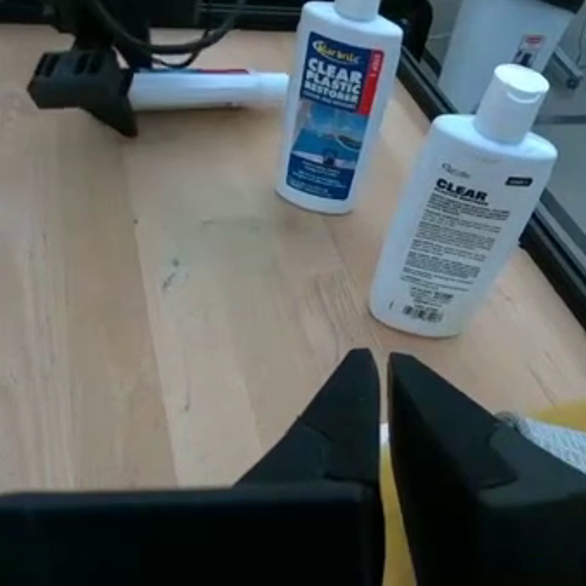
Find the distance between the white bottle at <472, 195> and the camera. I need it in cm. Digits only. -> 29.8
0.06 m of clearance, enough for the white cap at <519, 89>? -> yes
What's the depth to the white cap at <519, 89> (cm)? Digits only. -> 25.7
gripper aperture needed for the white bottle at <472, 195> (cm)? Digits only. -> 7.0
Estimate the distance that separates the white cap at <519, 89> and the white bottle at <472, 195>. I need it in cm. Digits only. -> 6.0
